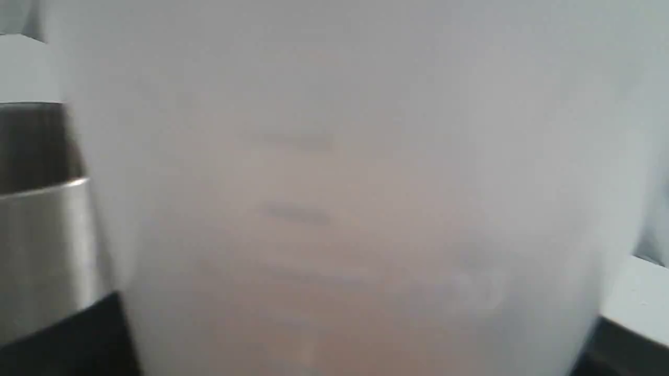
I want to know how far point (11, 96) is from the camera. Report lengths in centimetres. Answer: 50.3
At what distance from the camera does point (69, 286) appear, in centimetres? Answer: 17.2
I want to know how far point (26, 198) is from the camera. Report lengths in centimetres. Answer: 15.2
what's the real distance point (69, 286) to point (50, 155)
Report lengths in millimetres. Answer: 63
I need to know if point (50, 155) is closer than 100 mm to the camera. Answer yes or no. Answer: No.
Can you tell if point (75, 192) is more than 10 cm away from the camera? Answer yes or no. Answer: Yes.
